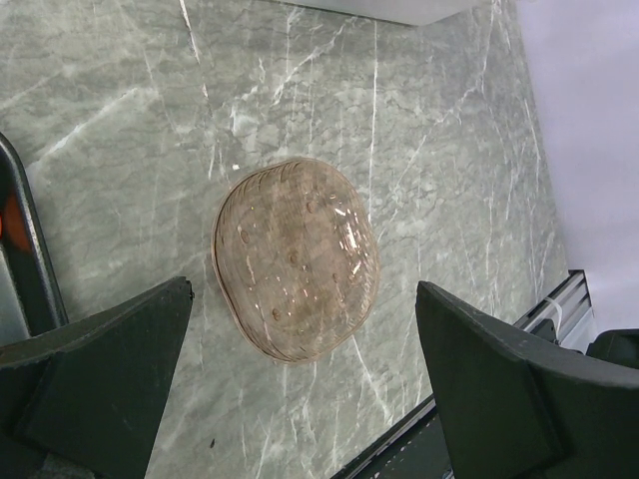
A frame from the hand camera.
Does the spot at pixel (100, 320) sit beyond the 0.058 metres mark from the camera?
Yep.

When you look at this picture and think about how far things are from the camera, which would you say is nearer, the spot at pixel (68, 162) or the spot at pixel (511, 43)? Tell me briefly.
I'd say the spot at pixel (68, 162).

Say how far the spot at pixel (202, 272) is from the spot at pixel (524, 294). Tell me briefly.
Approximately 0.479 metres.

